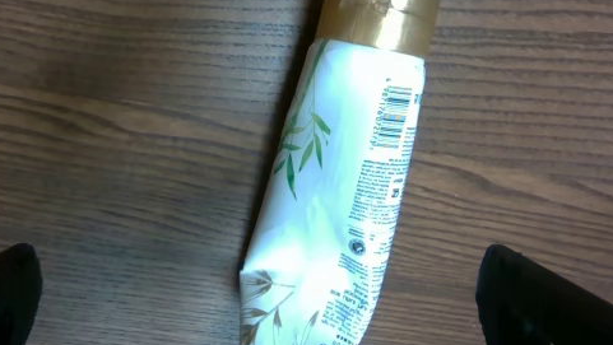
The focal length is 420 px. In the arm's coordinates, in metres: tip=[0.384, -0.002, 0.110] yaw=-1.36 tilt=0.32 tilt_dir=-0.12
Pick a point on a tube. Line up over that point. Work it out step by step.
Tube: pixel (315, 266)
Spot straight below the gripper: (227, 152)
Gap right in the picture ≈ 0.039 m
Gap up in the picture ≈ -0.048 m
Picture right, in the arm's axes = (cos(yaw), sin(yaw)) = (cos(-1.36), sin(-1.36)) = (0.209, -0.978)
Picture up, in the arm's axes = (-sin(yaw), cos(yaw)) = (0.978, 0.209)
Move = gap right · picture right + gap up · picture up = 0.039 · (0.209, -0.978) + (-0.048) · (0.978, 0.209) = (-0.039, -0.048) m
Target = tip + move = (0.384, -0.002) + (-0.039, -0.048) = (0.345, -0.050) m
Distance to move = √((-0.039)² + (-0.048)²) = 0.062 m
Lined up to begin with (within 0.02 m)? 0.062 ≥ 0.02, so no
